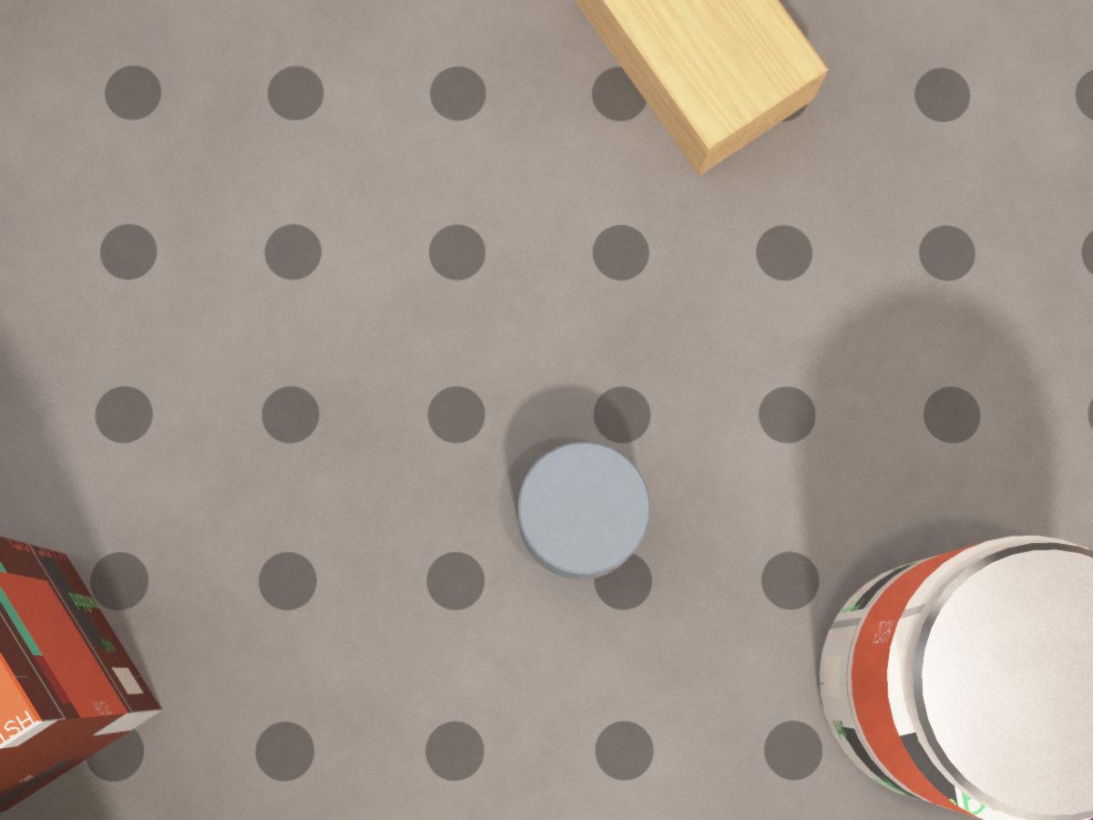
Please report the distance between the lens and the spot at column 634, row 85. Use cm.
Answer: 66.1
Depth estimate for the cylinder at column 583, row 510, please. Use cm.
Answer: 60.4
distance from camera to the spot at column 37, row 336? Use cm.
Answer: 64.6
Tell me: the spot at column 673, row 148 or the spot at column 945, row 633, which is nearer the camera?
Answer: spot at column 945, row 633
